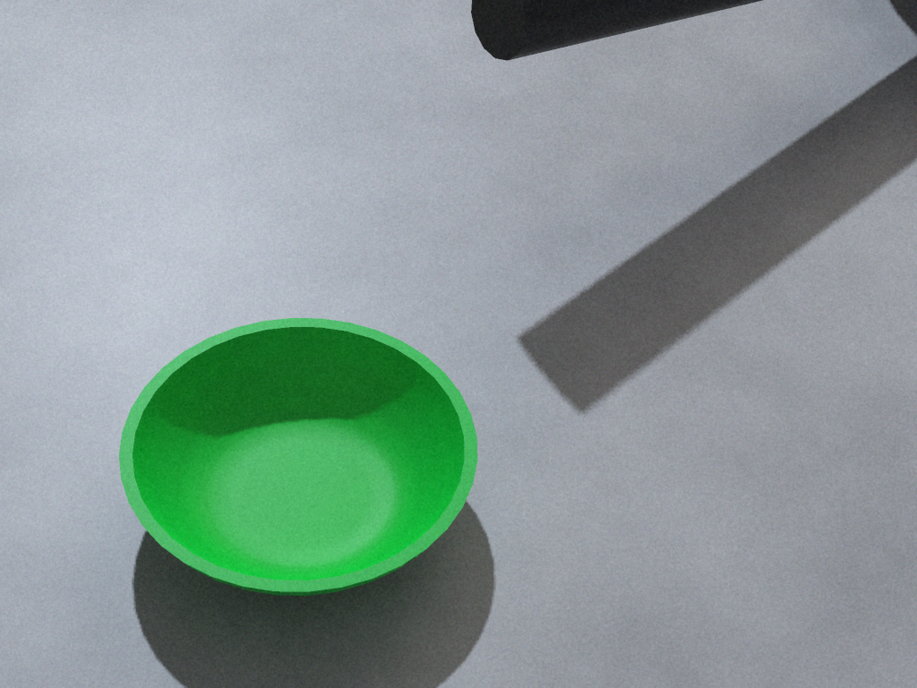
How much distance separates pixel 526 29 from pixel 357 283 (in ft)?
0.268

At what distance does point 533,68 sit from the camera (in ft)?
1.810

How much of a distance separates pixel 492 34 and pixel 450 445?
0.354 ft

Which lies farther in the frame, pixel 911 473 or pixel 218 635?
pixel 911 473

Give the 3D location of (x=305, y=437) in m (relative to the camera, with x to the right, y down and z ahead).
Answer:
(-0.037, 0.022, 0.444)

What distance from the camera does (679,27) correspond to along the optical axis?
0.569m

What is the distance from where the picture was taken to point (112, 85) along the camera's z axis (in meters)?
0.538

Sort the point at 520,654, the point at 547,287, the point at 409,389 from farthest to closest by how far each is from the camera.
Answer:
the point at 547,287
the point at 409,389
the point at 520,654

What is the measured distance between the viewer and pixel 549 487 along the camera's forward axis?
0.442 metres

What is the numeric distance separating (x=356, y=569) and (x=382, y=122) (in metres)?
0.165

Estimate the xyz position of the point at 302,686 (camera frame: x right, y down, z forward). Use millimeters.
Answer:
(-34, 74, 401)

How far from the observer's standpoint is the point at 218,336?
44.3 cm

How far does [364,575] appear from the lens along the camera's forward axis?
396 millimetres

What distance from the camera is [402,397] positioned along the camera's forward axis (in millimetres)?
443

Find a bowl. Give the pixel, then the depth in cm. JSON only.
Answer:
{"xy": [298, 456], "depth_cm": 44.0}

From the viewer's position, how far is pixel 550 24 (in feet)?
1.502

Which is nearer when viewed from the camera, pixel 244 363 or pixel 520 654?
pixel 520 654

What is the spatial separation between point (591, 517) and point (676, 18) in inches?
5.55
